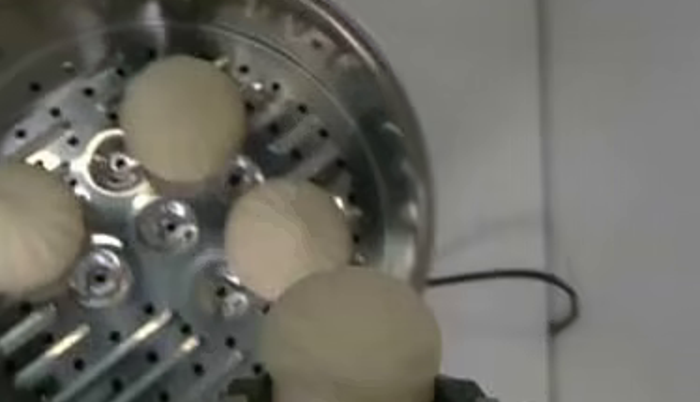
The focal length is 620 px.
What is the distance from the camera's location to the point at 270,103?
1.397ft

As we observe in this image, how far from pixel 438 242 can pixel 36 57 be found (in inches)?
14.91

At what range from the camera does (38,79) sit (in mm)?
405

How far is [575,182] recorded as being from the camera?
2.110 ft

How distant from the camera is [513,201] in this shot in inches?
25.03

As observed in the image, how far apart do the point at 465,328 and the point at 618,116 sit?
293 mm

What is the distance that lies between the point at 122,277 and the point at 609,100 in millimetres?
542

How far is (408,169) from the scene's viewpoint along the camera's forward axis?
1.286 feet

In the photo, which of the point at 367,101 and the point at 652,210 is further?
the point at 652,210

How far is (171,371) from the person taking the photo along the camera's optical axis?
371 mm

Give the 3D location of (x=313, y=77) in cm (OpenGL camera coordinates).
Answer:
(-2.5, 8.1, -41.8)

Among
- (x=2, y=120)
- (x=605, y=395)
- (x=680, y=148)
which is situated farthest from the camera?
(x=680, y=148)

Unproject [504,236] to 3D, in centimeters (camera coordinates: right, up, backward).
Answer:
(15.3, -3.6, -62.0)

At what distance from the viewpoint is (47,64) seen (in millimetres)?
405

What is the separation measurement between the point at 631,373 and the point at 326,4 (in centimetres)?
44.3

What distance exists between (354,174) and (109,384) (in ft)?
0.68

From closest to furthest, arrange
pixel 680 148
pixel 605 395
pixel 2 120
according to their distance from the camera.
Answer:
pixel 2 120 → pixel 605 395 → pixel 680 148

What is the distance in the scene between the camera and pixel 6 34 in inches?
14.81

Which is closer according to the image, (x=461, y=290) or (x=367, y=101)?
(x=367, y=101)

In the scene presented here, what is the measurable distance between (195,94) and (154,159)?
50mm

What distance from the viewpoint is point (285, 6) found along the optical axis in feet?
1.30

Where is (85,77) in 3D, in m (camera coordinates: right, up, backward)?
(-0.180, 0.084, -0.418)
